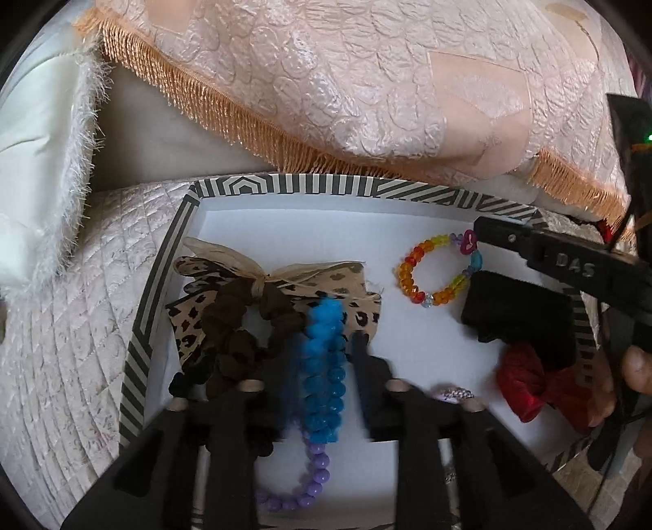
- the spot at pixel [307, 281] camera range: 139 mm
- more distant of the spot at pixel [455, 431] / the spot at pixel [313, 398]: the spot at pixel [313, 398]
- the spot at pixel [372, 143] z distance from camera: 171 mm
